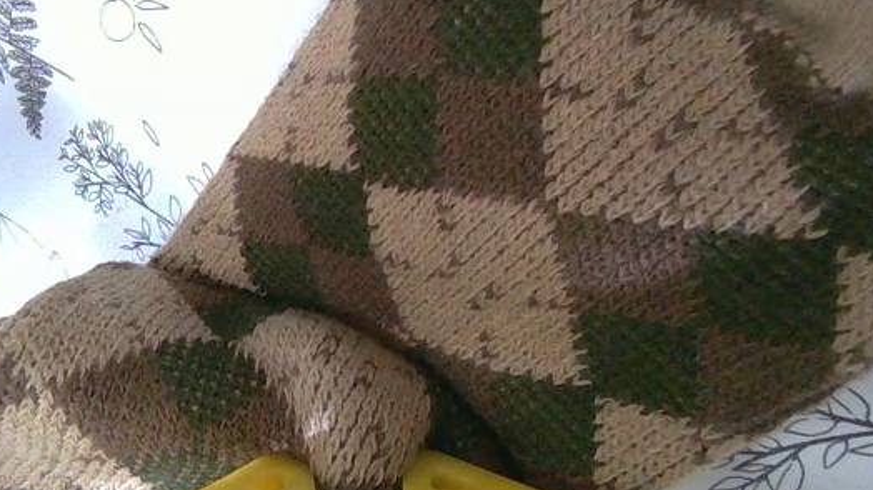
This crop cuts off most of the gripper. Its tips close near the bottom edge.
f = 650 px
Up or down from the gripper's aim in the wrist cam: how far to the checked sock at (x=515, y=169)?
About 4.8 cm up.
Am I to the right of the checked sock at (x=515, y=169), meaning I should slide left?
No
